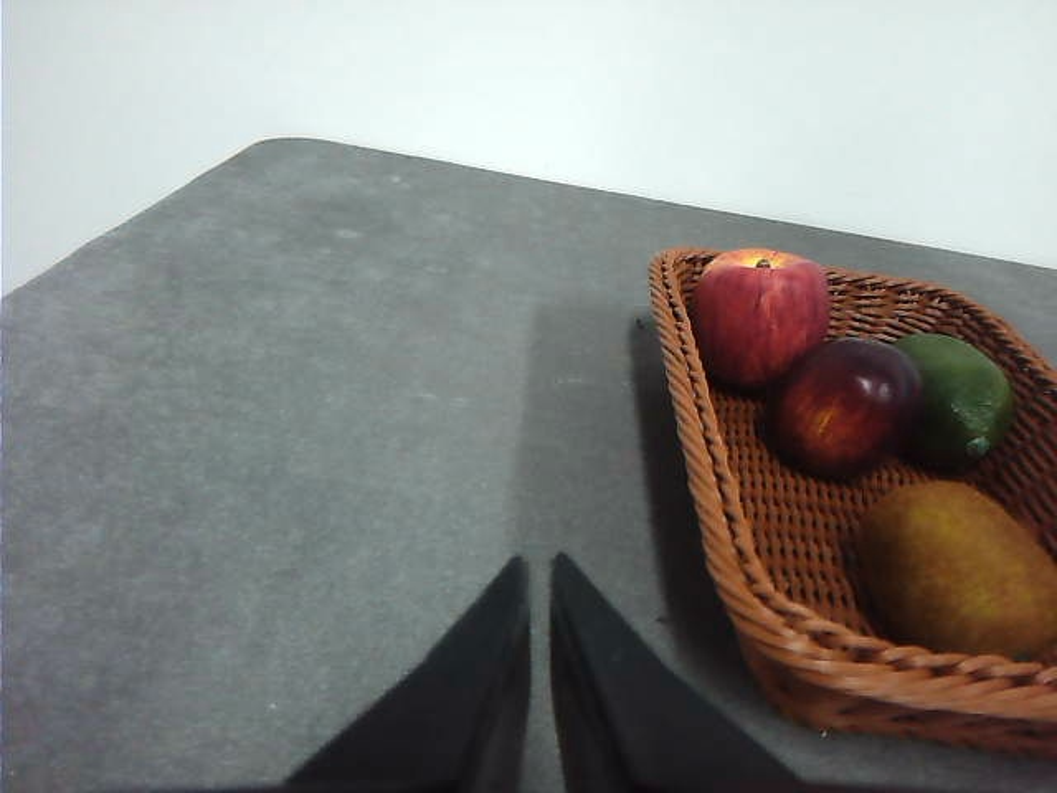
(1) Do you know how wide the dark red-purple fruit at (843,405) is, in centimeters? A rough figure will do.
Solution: About 7 centimeters
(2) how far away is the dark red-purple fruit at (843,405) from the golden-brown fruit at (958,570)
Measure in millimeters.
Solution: About 91 millimeters
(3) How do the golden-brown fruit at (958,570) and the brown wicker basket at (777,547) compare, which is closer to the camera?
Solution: The golden-brown fruit
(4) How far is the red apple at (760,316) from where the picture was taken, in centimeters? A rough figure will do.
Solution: About 37 centimeters
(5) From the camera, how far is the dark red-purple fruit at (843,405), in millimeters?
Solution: About 322 millimeters
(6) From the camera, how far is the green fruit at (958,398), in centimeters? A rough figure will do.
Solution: About 34 centimeters
